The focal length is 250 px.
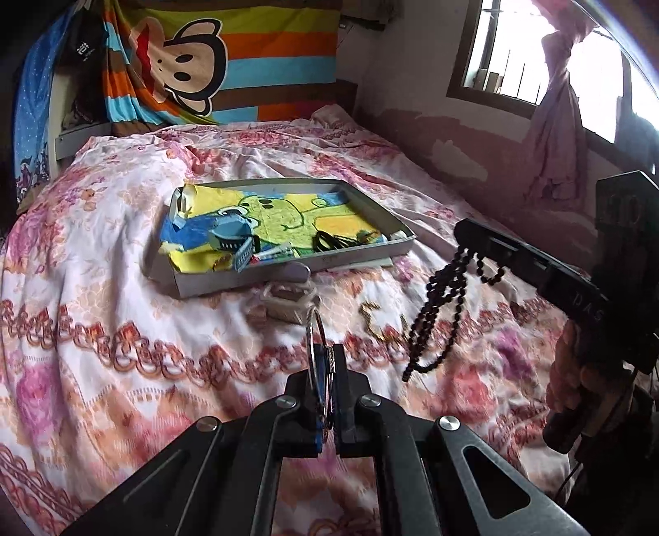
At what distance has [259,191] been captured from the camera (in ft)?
1.496

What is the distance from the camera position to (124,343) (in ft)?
0.547

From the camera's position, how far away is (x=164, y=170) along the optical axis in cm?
42.0

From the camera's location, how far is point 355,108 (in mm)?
1609

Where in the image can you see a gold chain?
(368, 327)

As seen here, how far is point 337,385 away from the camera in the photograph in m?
0.091

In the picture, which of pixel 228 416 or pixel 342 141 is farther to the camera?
pixel 342 141

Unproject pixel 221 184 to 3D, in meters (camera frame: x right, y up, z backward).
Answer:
(-0.191, 0.188, -0.413)

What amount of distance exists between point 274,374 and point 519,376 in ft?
0.977

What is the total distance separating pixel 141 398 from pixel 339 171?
31.07 inches

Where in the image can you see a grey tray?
[237, 278]

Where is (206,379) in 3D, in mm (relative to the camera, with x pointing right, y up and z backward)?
(-106, -83, -199)

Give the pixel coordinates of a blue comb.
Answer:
(244, 255)

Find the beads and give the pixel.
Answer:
[441, 305]

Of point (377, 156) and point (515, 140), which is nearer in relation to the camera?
point (515, 140)

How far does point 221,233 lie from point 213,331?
0.122 m

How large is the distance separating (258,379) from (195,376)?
0.059m

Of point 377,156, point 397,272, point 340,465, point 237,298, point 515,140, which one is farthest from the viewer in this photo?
point 377,156

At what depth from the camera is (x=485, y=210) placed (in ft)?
2.869

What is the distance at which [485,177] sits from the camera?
2.764ft

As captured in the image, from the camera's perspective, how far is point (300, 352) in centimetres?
23.0
